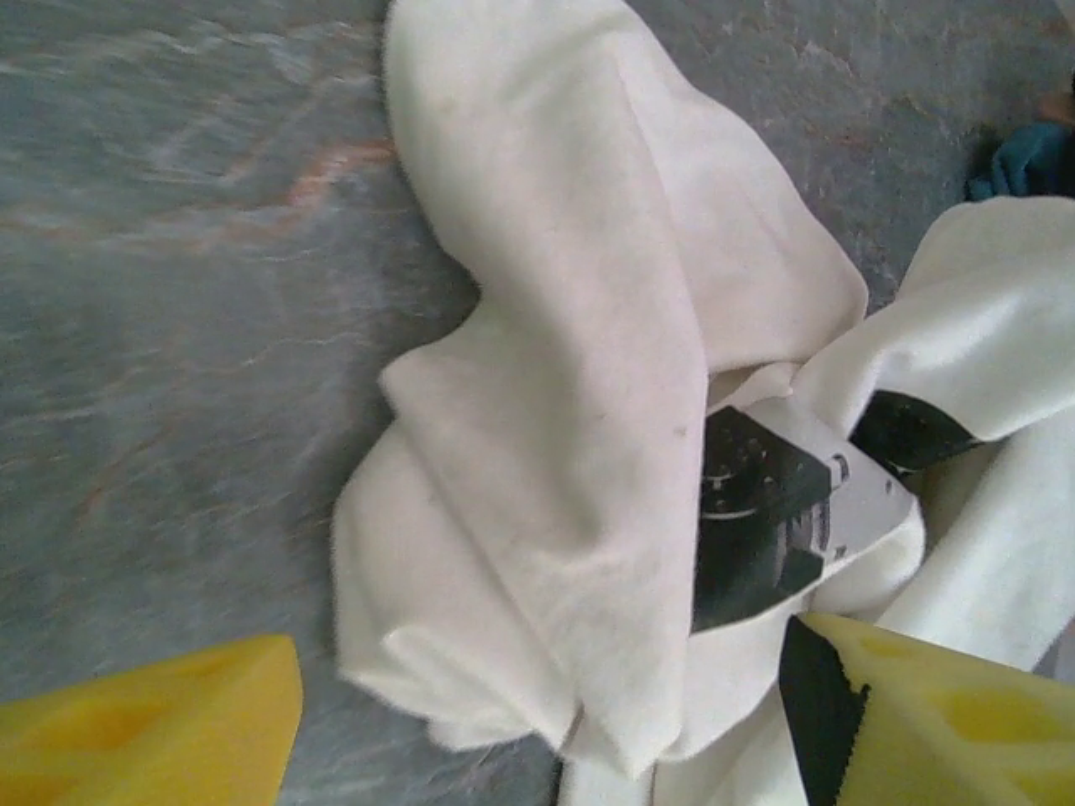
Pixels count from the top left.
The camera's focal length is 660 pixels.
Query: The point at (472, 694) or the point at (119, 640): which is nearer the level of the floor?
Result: the point at (119, 640)
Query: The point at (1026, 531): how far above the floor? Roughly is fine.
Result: 10 centimetres
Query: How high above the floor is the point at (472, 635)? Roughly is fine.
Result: 4 centimetres
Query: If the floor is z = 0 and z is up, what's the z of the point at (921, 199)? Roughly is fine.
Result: 0 centimetres
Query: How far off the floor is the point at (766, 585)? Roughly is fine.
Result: 7 centimetres
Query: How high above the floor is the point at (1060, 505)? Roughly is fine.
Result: 11 centimetres
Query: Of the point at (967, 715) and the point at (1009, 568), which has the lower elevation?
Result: the point at (1009, 568)
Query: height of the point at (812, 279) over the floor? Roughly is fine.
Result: 4 centimetres
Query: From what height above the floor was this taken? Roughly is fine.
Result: 16 centimetres
